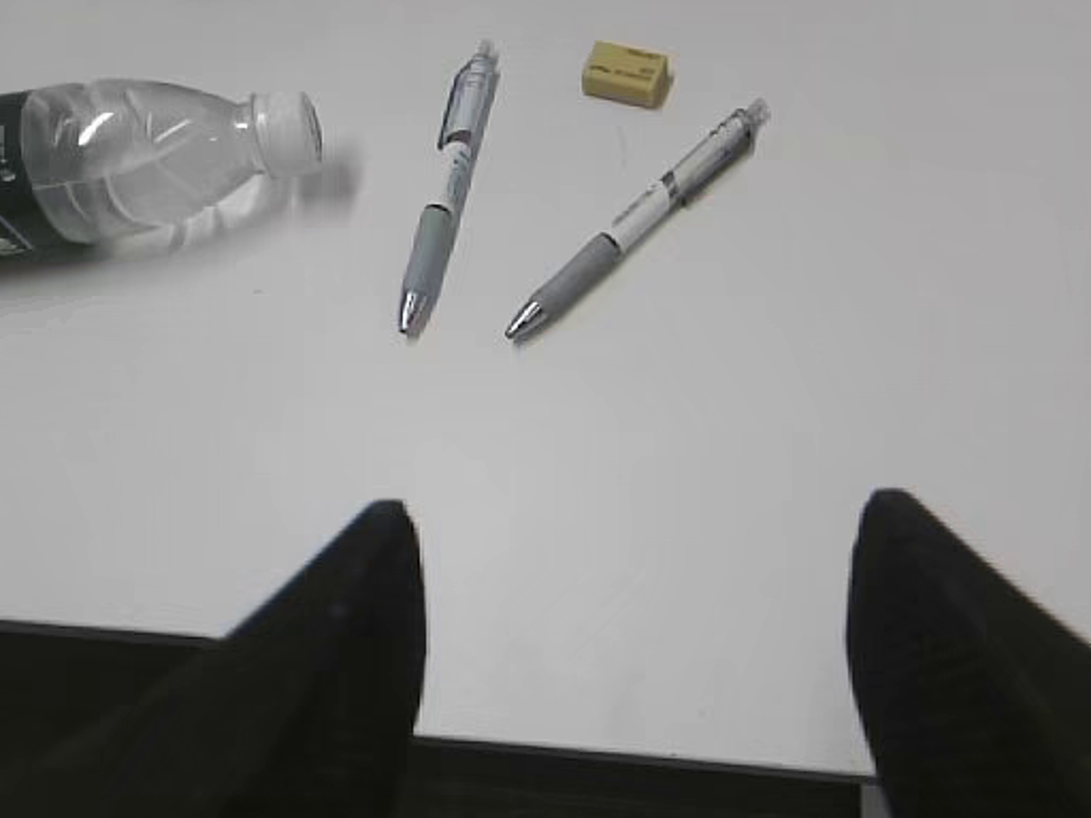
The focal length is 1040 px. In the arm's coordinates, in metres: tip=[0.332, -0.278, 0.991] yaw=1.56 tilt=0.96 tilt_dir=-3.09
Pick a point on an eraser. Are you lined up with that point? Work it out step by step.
Eraser: pixel (619, 73)
Spot straight below the gripper: (691, 816)
Error right in the picture ~ -0.019 m
Error up in the picture ~ 0.283 m
Picture right, in the arm's axes = (cos(yaw), sin(yaw)) = (cos(1.56), sin(1.56)) = (0.011, 1.000)
Picture up, in the arm's axes = (-sin(yaw), cos(yaw)) = (-1.000, 0.011)
Move = error right * picture right + error up * picture up = -0.019 * (0.011, 1.000) + 0.283 * (-1.000, 0.011) = (-0.283, -0.016) m
Target = tip + move = (0.332, -0.278) + (-0.283, -0.016) = (0.049, -0.294) m
Distance to move = sqrt((-0.283)**2 + (-0.016)**2) = 0.283 m
Lined up (within 0.02 m)? 0.283 >= 0.02, so no
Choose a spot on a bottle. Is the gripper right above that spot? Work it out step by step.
Bottle: pixel (107, 158)
Spot straight below the gripper: (691, 816)
Error right in the picture ~ -0.199 m
Error up in the picture ~ 0.217 m
Picture right, in the arm's axes = (cos(yaw), sin(yaw)) = (cos(1.56), sin(1.56)) = (0.011, 1.000)
Picture up, in the arm's axes = (-sin(yaw), cos(yaw)) = (-1.000, 0.011)
Move = error right * picture right + error up * picture up = -0.199 * (0.011, 1.000) + 0.217 * (-1.000, 0.011) = (-0.219, -0.197) m
Target = tip + move = (0.332, -0.278) + (-0.219, -0.197) = (0.113, -0.475) m
Distance to move = sqrt((-0.219)**2 + (-0.197)**2) = 0.295 m
Lined up (within 0.02 m)? 0.295 >= 0.02, so no
